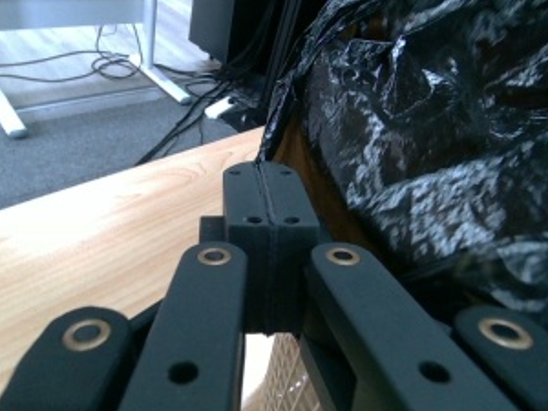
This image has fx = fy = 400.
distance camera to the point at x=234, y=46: 184.7 cm
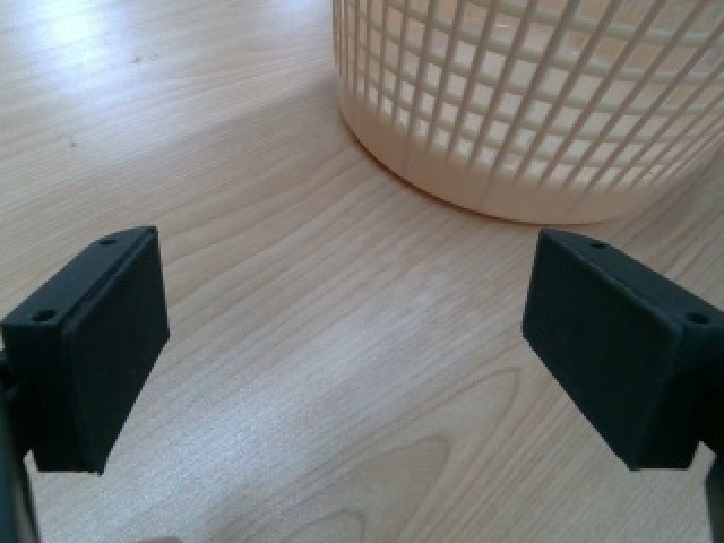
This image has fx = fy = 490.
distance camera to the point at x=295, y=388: 16.8 cm
